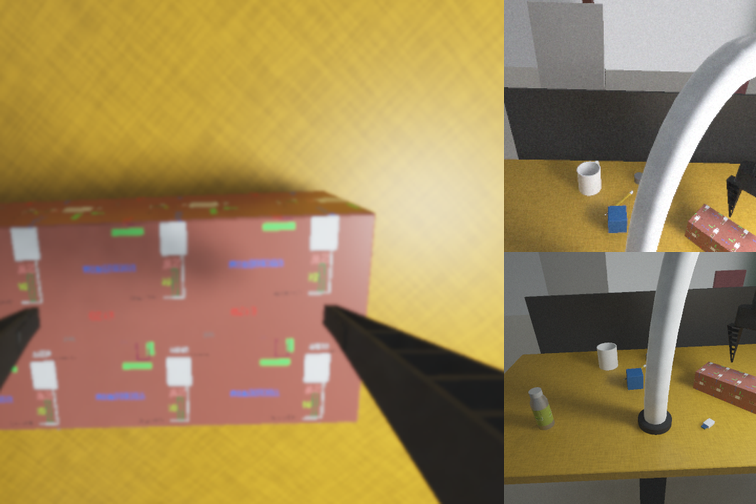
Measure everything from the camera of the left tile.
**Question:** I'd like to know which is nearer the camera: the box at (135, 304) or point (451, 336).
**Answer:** the box at (135, 304)

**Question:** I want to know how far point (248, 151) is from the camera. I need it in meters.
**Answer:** 0.223 meters

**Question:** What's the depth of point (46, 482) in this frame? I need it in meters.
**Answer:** 0.256 meters

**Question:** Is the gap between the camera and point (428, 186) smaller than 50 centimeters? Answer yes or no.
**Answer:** yes

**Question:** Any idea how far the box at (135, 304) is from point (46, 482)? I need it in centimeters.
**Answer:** 17.2 centimeters

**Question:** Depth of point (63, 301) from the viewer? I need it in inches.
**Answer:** 6.4 inches

